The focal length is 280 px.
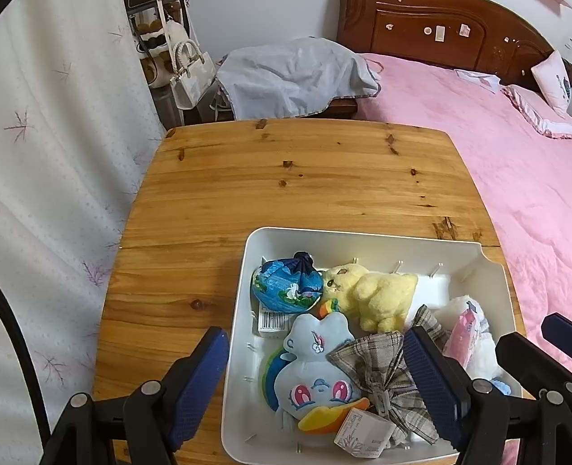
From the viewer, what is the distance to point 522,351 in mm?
78

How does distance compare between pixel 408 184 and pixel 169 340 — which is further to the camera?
pixel 408 184

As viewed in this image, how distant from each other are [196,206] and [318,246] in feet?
0.734

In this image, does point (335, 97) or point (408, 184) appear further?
point (335, 97)

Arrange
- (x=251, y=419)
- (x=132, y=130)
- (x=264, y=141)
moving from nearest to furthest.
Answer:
(x=251, y=419) < (x=264, y=141) < (x=132, y=130)

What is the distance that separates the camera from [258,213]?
0.415m

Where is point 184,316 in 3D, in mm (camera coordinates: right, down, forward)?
(-135, 105, 332)

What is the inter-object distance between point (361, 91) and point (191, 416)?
98.1 cm

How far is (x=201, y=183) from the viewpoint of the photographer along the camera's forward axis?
1.502ft

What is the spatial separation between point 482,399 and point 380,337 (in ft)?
0.563

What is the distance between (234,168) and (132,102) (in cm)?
37.2

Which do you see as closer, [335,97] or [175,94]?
[175,94]

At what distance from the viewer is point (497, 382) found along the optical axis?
0.656 ft

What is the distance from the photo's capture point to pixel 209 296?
34.6cm

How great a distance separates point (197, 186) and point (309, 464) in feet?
1.406

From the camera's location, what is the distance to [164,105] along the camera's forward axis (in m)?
0.919

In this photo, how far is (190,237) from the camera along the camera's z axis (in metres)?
0.398

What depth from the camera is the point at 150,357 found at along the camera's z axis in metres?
0.302

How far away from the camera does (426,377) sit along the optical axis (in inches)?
2.98

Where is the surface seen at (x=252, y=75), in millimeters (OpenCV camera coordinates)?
(-122, -529, 819)

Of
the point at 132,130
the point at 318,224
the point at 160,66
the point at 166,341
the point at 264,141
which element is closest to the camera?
the point at 166,341

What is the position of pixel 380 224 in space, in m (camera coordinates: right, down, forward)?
(0.141, -0.014, 0.397)

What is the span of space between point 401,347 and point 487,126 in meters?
0.975
